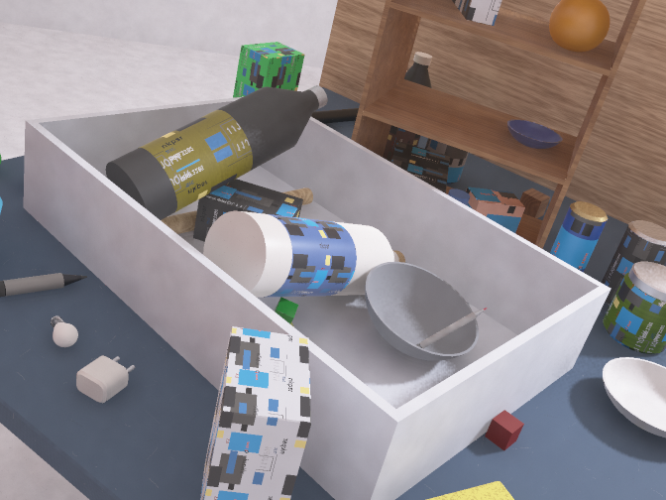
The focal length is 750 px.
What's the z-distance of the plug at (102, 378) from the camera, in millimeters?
The plug at (102, 378) has a depth from the camera of 696 mm.
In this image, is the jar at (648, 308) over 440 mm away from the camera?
Yes
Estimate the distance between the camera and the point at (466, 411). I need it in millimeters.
Along the camera's viewing axis, the point at (466, 411) is 703 mm out.
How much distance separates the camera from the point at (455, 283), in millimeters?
The photo places the point at (455, 283) at a depth of 1008 mm.
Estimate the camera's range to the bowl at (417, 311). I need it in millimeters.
From the lens, the bowl at (417, 311) is about 925 mm away.
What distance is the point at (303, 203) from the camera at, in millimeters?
The camera is separated from the point at (303, 203) by 1124 mm.
